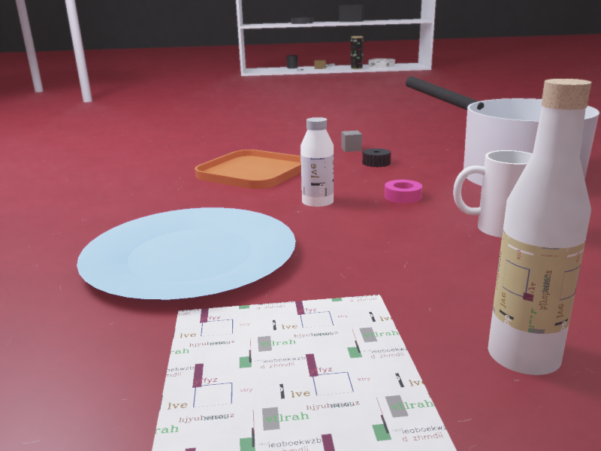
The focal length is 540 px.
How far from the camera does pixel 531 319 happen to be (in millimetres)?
424

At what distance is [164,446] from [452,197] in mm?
602

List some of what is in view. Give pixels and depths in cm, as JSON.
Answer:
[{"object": "block", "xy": [351, 140], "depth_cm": 109.9}, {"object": "bottle", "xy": [317, 164], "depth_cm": 79.2}, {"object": "plate", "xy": [185, 253], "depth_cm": 66.5}]

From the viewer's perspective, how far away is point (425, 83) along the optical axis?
1037 mm

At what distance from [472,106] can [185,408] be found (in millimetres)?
738

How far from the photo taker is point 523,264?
1.354 feet

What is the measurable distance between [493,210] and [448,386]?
1.062ft

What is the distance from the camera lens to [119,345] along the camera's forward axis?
496 mm

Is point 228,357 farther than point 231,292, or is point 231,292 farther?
point 231,292

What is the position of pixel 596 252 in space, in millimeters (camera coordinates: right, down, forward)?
(356, 33, 646)

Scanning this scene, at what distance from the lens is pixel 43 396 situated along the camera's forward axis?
434 millimetres

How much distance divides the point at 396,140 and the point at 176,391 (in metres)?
0.869

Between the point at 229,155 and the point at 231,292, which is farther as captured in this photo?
the point at 229,155

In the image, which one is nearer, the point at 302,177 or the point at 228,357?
the point at 228,357

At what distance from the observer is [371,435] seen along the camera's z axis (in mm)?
385

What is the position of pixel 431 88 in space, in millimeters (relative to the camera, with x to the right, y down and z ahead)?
(250, -261, 1023)

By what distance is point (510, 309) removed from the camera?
1.420 ft

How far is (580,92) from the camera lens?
0.369 meters
